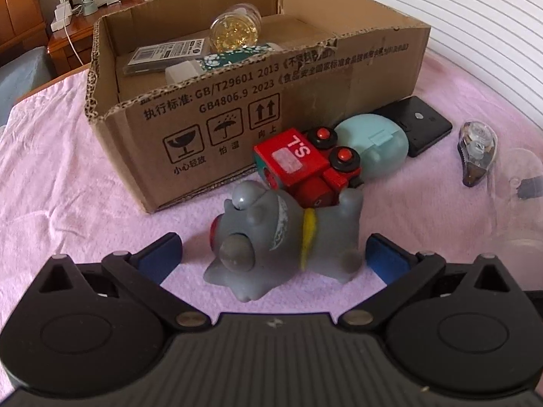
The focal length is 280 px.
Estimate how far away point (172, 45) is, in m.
0.27
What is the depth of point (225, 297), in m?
0.13
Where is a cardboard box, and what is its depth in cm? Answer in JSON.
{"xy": [175, 142], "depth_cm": 13.5}
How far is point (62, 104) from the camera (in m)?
0.24
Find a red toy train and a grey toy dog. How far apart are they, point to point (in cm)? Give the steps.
Red toy train: at (308, 166), depth ≈ 15.4 cm
Grey toy dog: at (263, 238), depth ≈ 11.2 cm
Offset across the image ≈ 3.7 cm
Depth offset = 15.4 − 11.2 = 4.2 cm
Total distance = √(offset across the image² + depth offset²) = √(3.7² + 4.2²) = 5.6 cm
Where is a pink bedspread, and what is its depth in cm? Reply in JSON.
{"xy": [57, 197], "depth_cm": 16.6}
